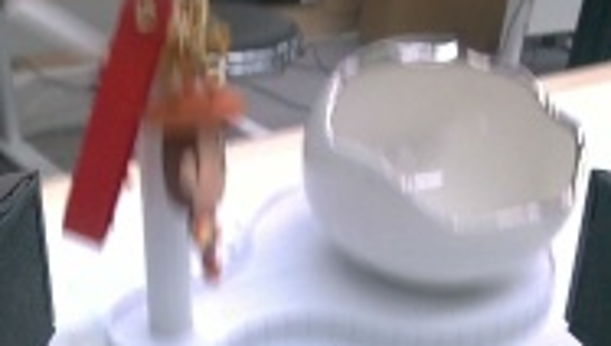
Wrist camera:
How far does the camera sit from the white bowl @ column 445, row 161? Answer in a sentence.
Seen from the camera, the white bowl @ column 445, row 161 lies at a depth of 41 centimetres.
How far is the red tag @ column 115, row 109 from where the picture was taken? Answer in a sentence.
From where the picture was taken, the red tag @ column 115, row 109 is about 24 centimetres away.
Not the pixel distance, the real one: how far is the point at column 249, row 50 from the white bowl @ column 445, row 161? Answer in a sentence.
distance from the point at column 249, row 50 to the white bowl @ column 445, row 161 is roughly 82 centimetres
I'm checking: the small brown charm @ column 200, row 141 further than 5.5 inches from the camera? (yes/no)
yes
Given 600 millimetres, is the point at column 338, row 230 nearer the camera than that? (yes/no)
yes
